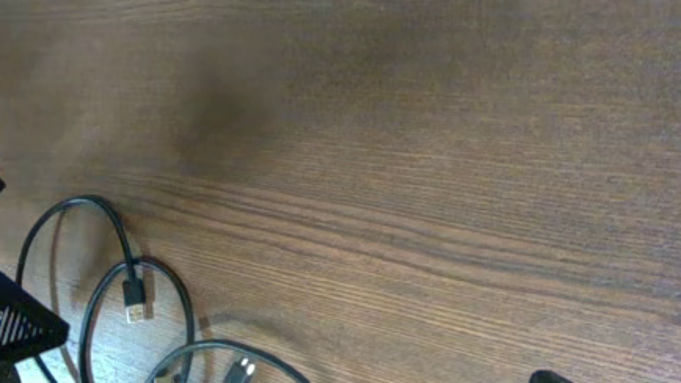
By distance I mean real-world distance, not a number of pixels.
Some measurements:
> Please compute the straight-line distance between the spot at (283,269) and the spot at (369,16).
7.0in
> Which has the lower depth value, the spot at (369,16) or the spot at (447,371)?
the spot at (447,371)
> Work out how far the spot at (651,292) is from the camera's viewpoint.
10.5in
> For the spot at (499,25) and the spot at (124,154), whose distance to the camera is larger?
the spot at (124,154)
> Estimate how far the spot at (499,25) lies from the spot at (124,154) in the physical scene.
11.5in
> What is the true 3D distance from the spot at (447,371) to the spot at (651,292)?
4.2in
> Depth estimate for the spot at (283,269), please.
13.2in
